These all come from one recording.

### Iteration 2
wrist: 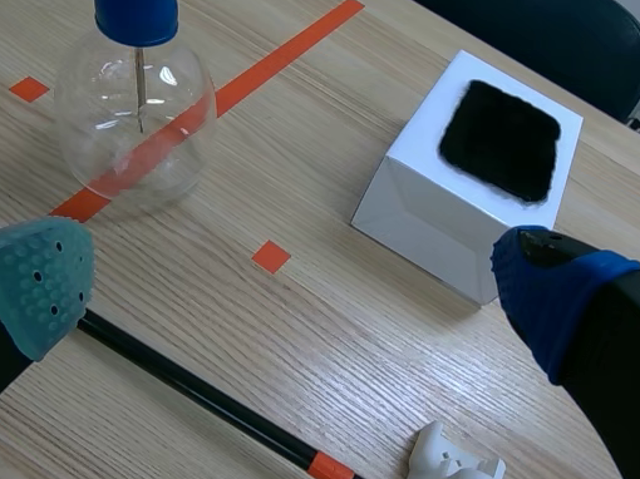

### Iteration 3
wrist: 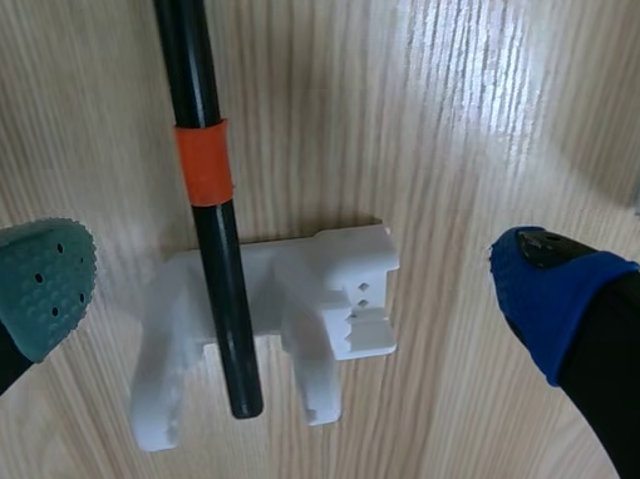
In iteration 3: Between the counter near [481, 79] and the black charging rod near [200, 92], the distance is 90mm.
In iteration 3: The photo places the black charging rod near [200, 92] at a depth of 118mm.
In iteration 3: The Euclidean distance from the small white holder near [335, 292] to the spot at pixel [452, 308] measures 72mm.
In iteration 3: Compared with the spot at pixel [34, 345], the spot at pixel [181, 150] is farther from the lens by 30mm.
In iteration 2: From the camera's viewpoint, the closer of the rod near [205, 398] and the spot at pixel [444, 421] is the rod near [205, 398].
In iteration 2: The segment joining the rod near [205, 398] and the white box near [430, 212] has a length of 173mm.
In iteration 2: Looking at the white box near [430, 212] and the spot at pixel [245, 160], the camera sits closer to the white box near [430, 212].
